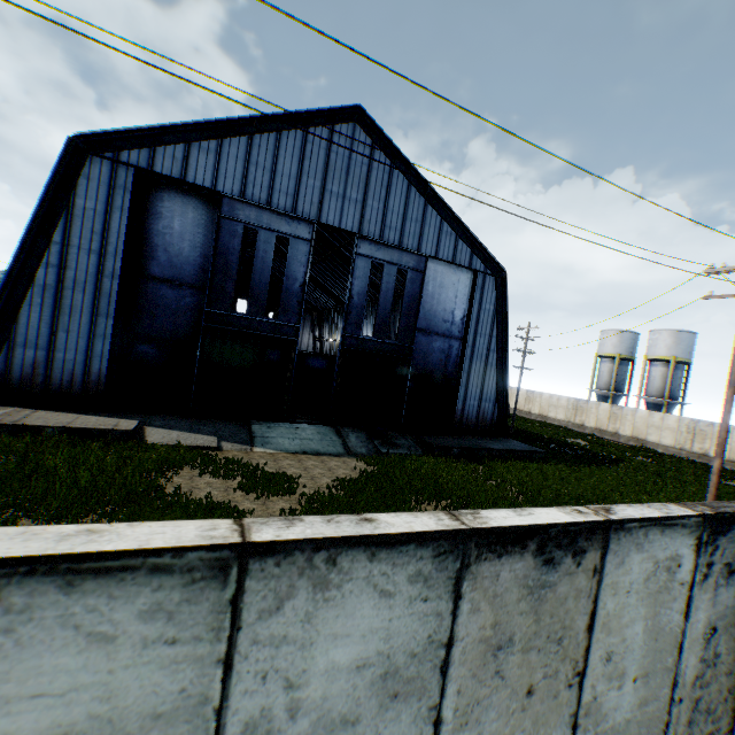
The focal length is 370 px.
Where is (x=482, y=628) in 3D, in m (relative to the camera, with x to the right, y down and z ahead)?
(0.67, 1.52, 2.13)

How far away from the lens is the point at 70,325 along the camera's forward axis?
1543 cm

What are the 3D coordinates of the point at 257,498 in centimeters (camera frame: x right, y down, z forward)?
(-322, 387, 1080)

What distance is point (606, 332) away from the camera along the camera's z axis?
4556cm

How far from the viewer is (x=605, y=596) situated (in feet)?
8.47

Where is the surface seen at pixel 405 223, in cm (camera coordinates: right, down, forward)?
(222, -833, 2125)

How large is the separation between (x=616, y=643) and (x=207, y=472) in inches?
476

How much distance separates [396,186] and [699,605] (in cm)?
2157

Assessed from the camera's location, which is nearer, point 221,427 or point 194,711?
point 194,711

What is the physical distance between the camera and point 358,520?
190cm

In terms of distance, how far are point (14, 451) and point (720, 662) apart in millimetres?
16129

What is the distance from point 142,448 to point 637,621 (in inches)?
548

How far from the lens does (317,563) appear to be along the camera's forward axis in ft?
5.52

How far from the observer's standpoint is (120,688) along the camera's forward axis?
1.40m

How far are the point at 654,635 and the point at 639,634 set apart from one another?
21 cm

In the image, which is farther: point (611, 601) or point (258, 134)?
point (258, 134)

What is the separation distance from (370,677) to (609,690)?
2117 millimetres

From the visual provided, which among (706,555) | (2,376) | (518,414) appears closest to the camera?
(706,555)

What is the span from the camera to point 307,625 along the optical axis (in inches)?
66.4

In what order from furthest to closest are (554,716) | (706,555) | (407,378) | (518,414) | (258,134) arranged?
(518,414)
(407,378)
(258,134)
(706,555)
(554,716)

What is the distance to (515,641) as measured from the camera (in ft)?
7.38

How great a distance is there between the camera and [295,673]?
1685mm

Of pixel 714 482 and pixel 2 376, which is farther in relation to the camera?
pixel 2 376
